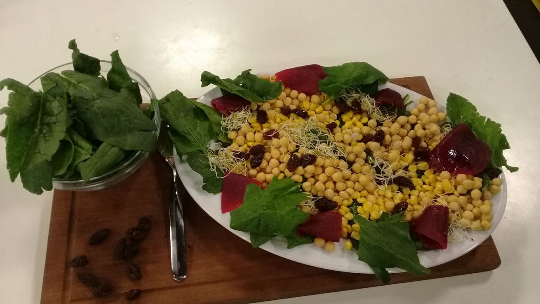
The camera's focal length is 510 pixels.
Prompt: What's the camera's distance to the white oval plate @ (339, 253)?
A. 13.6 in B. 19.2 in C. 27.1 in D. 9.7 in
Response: B

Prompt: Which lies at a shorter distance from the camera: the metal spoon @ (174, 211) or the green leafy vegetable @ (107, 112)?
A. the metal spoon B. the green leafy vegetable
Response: B

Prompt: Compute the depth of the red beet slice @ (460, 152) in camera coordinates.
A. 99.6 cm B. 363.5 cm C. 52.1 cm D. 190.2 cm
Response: C

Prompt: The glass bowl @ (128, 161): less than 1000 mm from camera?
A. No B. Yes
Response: B

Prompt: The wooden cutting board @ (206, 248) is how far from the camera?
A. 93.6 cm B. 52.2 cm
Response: B

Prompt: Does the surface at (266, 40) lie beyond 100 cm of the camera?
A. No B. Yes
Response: A

